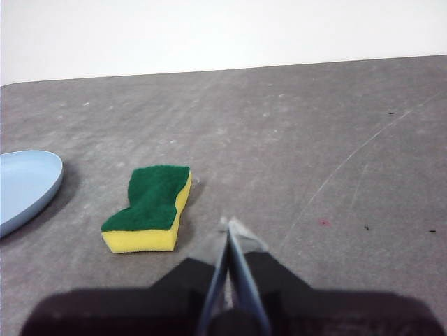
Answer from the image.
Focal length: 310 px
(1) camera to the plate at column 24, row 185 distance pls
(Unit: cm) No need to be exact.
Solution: Depth: 42 cm.
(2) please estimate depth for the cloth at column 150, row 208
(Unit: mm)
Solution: Looks like 301 mm.
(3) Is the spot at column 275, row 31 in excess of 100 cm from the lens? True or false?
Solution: False
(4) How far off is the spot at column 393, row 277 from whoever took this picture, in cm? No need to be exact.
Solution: Close to 24 cm.
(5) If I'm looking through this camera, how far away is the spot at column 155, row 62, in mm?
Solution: Close to 829 mm.
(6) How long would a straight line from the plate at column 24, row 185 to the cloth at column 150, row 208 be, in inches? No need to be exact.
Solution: I get 9 in.
